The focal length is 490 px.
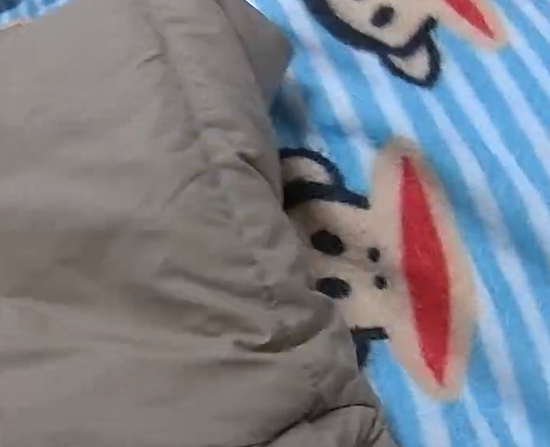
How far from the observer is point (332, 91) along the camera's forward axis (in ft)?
0.521

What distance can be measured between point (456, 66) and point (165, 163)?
10.5 centimetres

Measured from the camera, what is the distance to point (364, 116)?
0.503ft

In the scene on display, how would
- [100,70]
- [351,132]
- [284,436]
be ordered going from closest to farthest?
[284,436], [100,70], [351,132]

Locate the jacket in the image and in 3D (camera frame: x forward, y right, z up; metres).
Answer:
(22, 276), at (0.102, -0.058, -0.011)

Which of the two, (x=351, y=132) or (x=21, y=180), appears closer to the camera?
(x=21, y=180)

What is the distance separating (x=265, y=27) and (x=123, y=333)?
110 millimetres

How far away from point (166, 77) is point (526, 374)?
0.124 metres

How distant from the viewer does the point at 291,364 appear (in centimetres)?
9.8

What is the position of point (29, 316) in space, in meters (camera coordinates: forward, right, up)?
(0.098, -0.055, -0.020)

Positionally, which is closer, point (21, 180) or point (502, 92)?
point (21, 180)

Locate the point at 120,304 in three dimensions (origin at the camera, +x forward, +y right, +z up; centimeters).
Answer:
(9.8, -3.3, -1.7)

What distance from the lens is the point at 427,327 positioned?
0.431 feet

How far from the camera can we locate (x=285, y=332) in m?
0.101

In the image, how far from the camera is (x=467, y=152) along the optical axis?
14.1 cm

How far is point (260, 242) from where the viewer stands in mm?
107

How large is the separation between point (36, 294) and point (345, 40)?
0.428 ft

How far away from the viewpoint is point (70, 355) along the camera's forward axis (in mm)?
92
